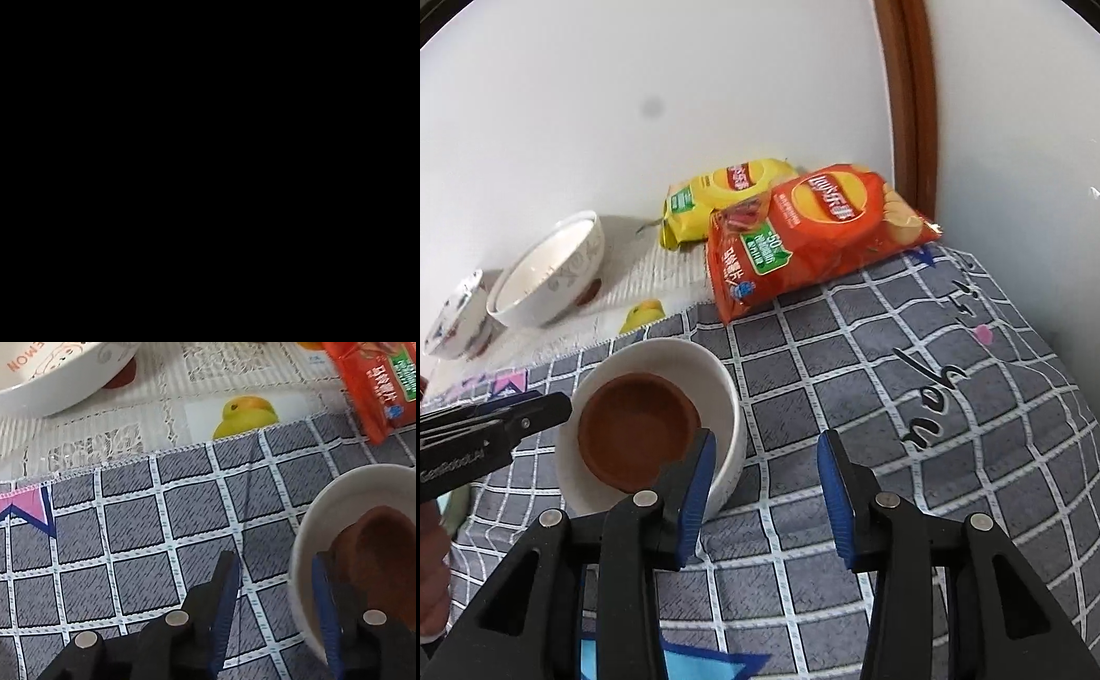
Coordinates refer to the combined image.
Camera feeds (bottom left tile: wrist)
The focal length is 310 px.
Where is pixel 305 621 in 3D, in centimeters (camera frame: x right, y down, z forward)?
(3.9, 4.7, 11.8)

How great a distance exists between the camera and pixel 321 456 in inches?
8.13

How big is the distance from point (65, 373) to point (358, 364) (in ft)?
0.710

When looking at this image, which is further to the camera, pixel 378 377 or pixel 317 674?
pixel 378 377

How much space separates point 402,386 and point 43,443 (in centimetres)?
28.8

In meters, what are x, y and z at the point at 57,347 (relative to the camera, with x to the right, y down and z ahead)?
(-0.170, -0.163, 0.262)

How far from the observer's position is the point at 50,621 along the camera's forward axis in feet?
0.576

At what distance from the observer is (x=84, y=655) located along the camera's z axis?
70 mm

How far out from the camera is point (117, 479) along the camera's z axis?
0.685ft

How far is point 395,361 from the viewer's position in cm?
18.5

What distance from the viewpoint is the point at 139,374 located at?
0.255 metres

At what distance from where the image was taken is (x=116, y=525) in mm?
197

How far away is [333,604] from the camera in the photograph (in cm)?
8.3

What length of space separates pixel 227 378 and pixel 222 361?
0.075 ft

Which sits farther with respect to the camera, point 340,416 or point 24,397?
point 340,416

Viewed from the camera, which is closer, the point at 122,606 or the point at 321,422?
the point at 122,606

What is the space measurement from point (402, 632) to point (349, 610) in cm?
1.8
